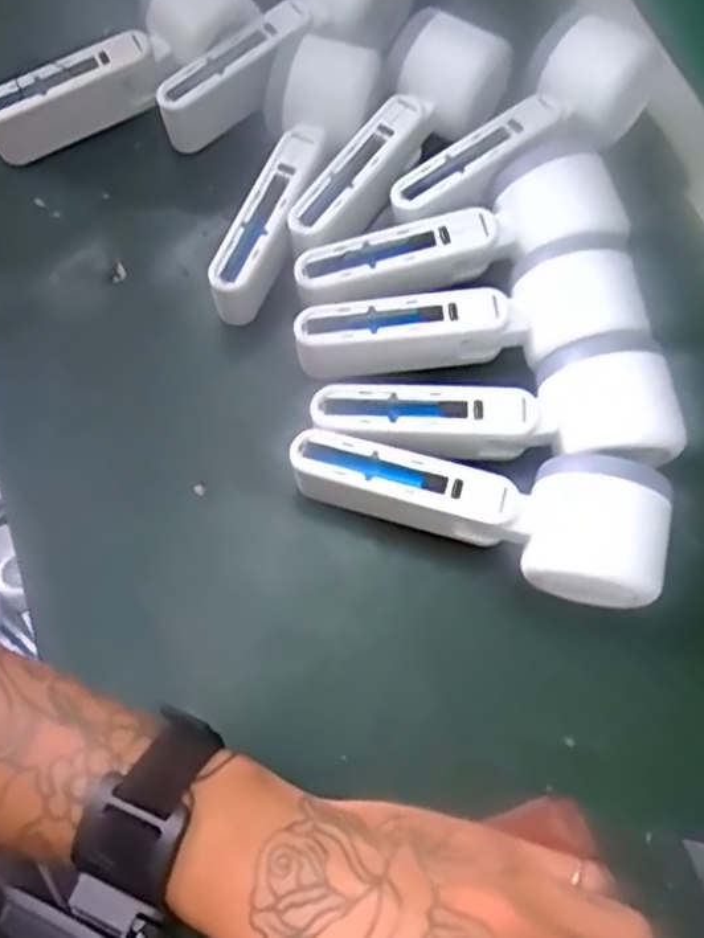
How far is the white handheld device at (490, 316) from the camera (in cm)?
39.8
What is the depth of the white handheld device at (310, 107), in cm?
43.5
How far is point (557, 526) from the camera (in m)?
0.347
